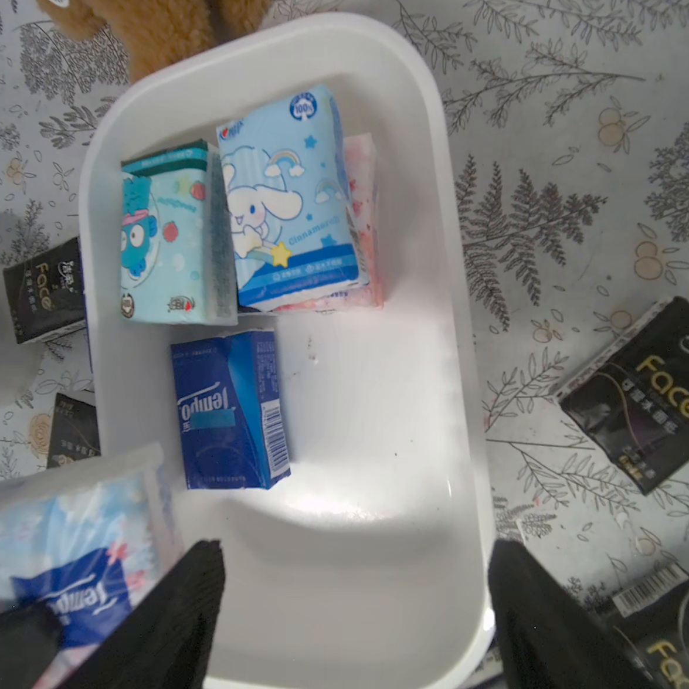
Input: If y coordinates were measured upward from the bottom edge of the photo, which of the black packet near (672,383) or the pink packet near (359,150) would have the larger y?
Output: The pink packet
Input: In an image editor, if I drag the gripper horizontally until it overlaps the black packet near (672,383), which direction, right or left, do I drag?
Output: Right
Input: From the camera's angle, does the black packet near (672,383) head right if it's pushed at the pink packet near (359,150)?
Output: No
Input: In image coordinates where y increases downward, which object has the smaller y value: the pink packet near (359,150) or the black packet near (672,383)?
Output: The pink packet
